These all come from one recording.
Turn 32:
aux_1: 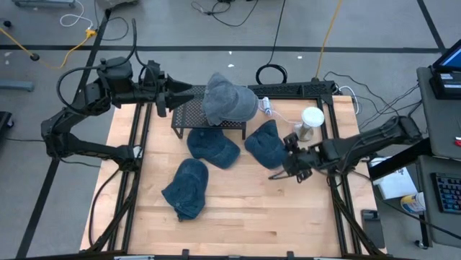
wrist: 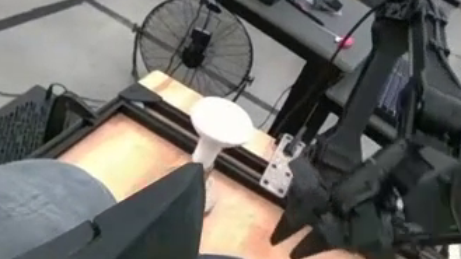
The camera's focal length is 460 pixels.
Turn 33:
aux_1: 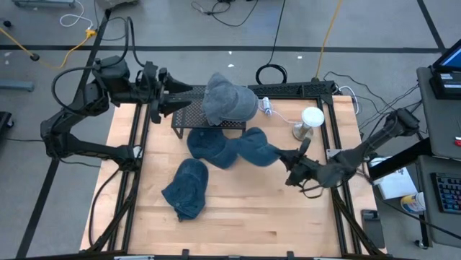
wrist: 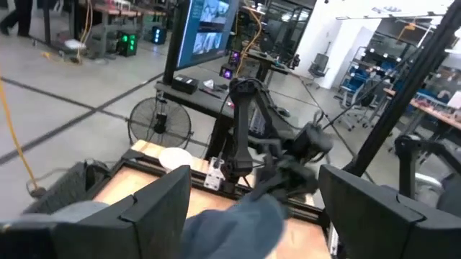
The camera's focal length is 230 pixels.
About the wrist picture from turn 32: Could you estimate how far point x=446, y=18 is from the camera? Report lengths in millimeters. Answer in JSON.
{"result_mm": 613}

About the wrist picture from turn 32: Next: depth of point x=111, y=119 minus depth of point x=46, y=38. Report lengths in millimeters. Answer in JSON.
{"result_mm": -1656}

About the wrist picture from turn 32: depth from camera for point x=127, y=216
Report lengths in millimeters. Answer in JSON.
{"result_mm": 80}

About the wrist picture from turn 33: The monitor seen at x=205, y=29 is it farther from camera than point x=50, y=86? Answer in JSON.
{"result": false}

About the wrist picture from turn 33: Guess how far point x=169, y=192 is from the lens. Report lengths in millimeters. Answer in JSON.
{"result_mm": 79}

